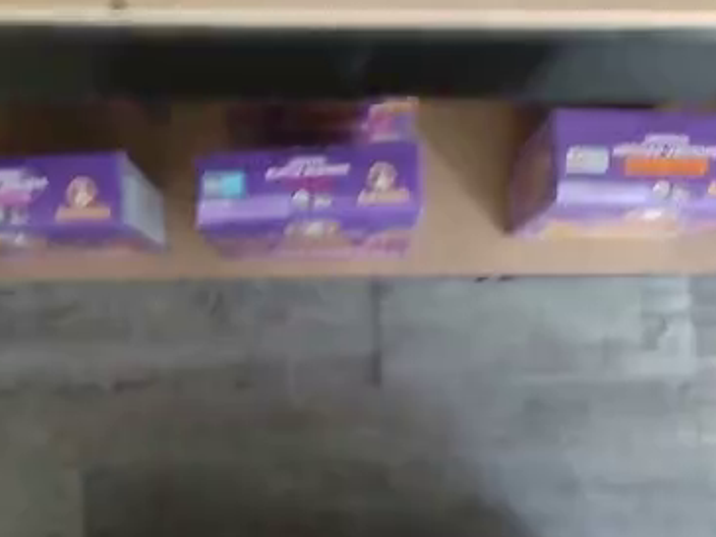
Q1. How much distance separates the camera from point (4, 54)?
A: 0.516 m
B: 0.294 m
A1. B

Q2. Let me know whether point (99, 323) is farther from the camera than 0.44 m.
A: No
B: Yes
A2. B

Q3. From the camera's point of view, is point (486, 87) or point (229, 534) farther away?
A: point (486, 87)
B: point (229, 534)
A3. B

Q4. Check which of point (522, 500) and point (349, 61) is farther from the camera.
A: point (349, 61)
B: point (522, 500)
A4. B

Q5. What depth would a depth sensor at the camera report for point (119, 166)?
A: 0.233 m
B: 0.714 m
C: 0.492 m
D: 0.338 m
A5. B

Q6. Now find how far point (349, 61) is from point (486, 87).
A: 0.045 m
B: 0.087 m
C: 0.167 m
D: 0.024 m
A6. A

